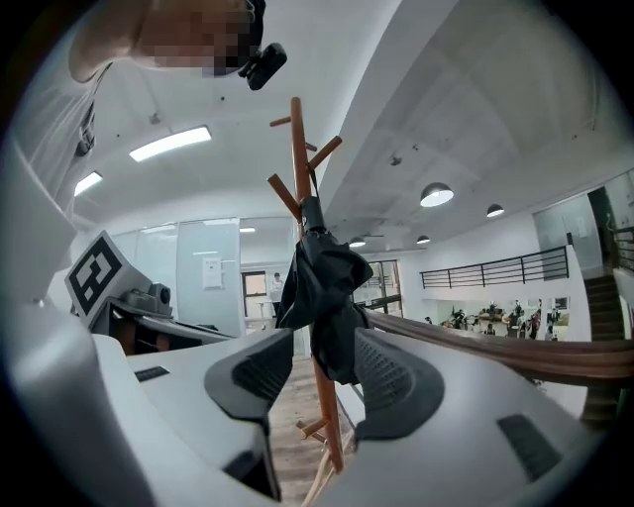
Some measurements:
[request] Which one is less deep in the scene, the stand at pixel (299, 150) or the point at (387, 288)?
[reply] stand at pixel (299, 150)
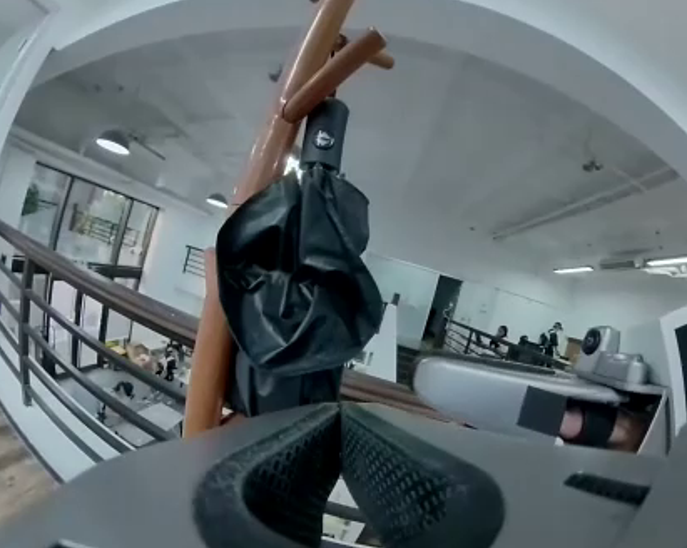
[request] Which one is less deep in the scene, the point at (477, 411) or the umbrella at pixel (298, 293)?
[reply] point at (477, 411)
